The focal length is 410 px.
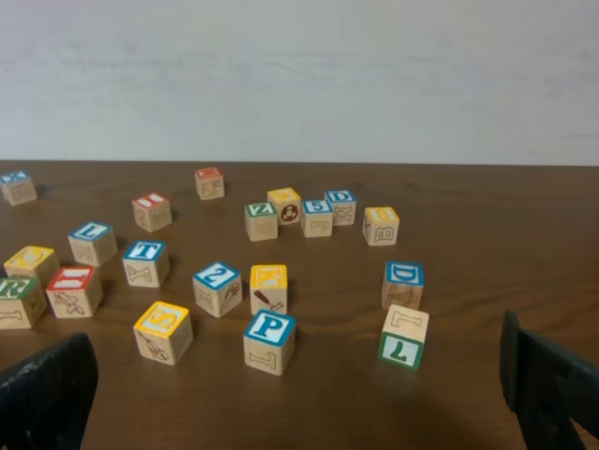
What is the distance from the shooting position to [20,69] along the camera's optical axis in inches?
21.43

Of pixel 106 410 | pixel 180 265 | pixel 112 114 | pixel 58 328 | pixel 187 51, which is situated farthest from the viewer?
pixel 112 114

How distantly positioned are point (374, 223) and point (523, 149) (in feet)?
1.17

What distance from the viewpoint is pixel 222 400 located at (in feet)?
0.91

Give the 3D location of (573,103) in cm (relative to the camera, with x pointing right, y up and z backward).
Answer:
(40.5, 18.0, -59.8)

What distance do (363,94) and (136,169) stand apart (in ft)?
1.14

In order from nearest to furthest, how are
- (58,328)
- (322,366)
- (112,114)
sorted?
(322,366), (58,328), (112,114)

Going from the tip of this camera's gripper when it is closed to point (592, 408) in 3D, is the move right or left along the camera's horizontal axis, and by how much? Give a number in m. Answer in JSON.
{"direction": "right", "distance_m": 0.052}

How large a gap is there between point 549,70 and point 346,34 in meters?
0.30

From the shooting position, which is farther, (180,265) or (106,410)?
(180,265)

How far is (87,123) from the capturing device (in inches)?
23.03

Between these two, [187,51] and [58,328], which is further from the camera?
[187,51]

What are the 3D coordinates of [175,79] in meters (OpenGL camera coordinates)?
(-0.173, 0.202, -0.559)

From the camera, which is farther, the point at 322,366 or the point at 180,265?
the point at 180,265

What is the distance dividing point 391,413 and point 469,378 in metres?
0.07

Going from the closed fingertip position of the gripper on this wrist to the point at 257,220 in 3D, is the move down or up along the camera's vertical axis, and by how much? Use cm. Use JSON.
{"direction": "up", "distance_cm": 3.9}

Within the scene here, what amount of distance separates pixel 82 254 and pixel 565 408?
1.324 feet

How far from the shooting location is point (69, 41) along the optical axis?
52.9 cm

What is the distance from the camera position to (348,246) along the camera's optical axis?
43.6 centimetres

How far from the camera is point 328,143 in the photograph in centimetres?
61.4

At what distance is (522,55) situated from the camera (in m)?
0.56

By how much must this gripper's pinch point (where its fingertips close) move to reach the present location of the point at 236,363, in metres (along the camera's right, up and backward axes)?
(-0.046, -0.069, -0.208)

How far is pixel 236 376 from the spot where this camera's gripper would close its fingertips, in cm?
21.6

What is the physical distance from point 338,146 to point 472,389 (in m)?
0.41

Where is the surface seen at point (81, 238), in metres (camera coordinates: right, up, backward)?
(-0.206, -0.012, -0.379)

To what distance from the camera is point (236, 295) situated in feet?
1.14

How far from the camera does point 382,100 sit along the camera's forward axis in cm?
58.5
